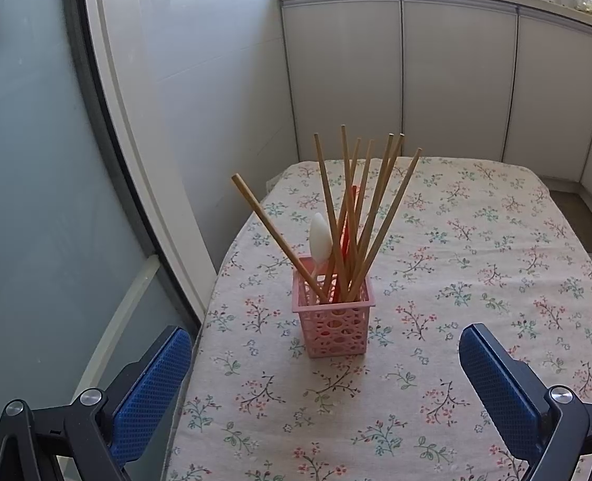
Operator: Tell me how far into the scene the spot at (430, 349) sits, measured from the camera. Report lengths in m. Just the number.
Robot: 0.346
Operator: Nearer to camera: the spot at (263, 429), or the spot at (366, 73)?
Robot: spot at (263, 429)
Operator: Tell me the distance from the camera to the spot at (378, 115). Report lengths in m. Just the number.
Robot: 1.061
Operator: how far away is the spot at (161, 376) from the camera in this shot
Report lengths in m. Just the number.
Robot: 0.087
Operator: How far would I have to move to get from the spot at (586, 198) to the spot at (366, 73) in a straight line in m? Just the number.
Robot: 1.044
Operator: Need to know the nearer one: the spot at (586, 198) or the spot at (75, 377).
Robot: spot at (75, 377)
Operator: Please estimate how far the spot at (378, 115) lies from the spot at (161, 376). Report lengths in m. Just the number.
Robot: 1.137
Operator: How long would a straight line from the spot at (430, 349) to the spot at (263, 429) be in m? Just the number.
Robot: 0.212
